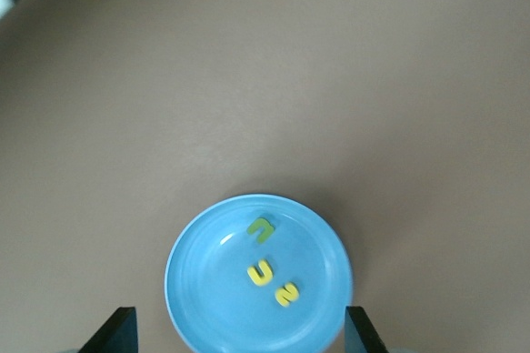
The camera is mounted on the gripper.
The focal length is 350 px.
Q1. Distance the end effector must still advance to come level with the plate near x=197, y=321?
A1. 21.2 cm

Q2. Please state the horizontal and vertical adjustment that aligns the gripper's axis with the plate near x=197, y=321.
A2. left 6.4 cm / down 11.2 cm

